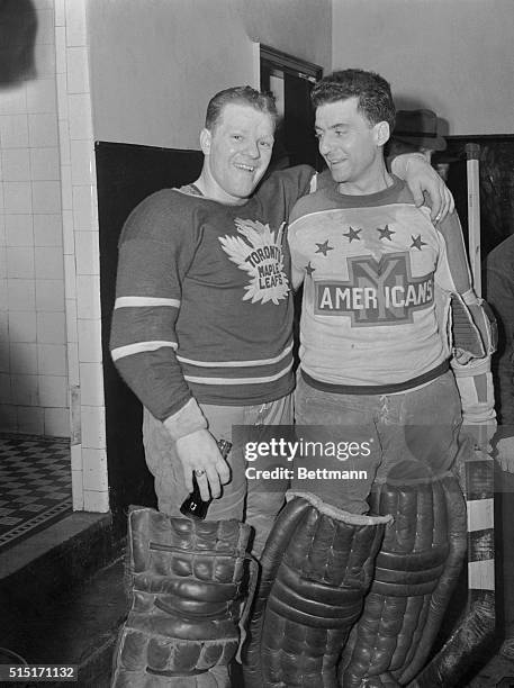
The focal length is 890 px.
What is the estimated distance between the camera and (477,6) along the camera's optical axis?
354cm

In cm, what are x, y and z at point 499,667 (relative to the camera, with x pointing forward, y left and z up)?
(166, -45, -60)

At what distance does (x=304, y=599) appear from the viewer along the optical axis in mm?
1436

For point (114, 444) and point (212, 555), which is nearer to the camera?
point (212, 555)

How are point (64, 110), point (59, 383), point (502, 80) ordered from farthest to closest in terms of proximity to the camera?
point (502, 80) → point (59, 383) → point (64, 110)

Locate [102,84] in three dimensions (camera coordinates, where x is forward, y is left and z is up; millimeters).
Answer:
(2043, 352, 592)

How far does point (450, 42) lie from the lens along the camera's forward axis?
143 inches

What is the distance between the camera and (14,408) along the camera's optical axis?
3.08 m

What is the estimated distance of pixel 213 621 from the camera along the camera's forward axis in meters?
1.38

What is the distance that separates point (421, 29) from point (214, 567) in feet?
9.57

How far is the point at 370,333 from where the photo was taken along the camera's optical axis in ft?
4.58

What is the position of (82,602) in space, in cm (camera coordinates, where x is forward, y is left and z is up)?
(196, 38, -56)

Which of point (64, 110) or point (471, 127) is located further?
point (471, 127)

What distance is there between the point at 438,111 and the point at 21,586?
8.67 ft

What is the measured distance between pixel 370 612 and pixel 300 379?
1.37 ft

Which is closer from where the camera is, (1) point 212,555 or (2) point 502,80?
(1) point 212,555

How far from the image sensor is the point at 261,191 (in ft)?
4.77

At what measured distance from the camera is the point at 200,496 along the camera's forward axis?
1340mm

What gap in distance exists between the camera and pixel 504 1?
11.5 feet

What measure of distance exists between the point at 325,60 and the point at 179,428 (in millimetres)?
2776

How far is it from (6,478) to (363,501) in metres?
1.49

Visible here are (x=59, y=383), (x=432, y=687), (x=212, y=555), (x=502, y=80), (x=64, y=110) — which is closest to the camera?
(x=212, y=555)

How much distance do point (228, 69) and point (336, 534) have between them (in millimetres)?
1688
